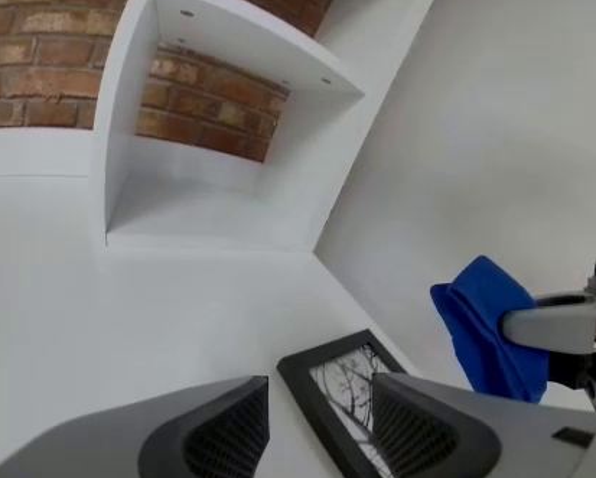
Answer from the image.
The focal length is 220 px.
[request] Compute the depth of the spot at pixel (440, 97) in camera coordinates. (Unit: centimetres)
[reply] 46.8 centimetres or so.
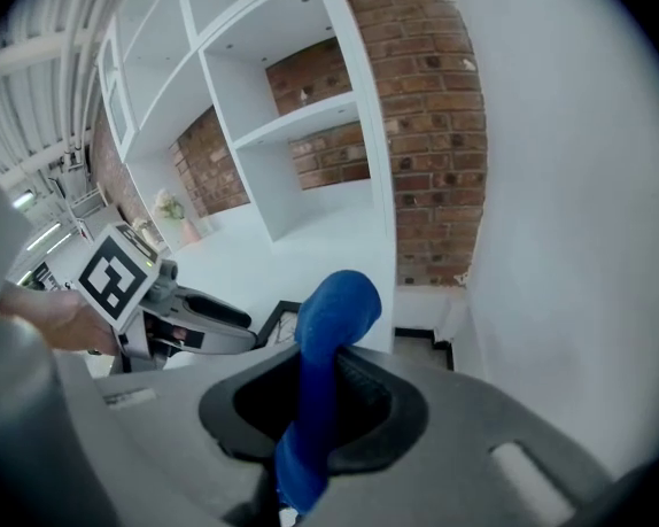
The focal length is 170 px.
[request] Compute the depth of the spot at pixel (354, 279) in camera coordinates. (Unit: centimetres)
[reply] 11.8 centimetres or so.
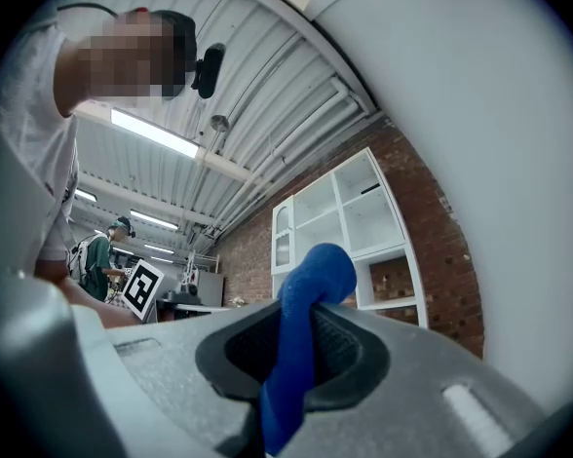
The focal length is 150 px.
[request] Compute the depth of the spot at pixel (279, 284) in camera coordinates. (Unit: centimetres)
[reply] 119.7 centimetres or so.
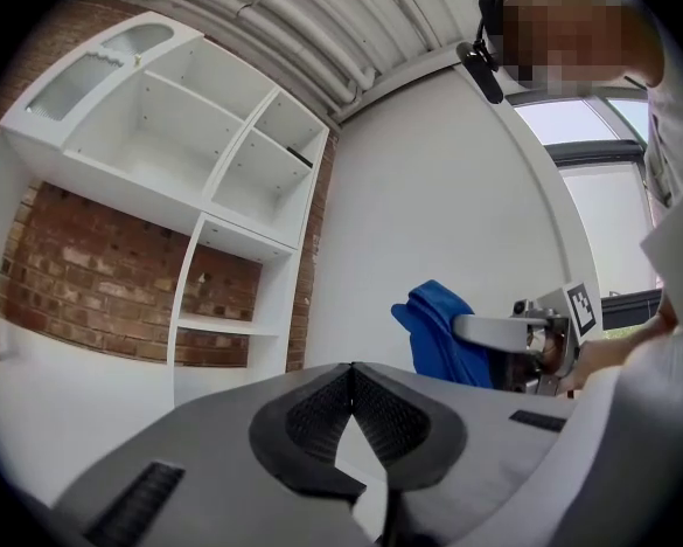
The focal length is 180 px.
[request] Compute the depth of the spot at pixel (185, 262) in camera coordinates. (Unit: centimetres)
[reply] 31.1 centimetres or so.
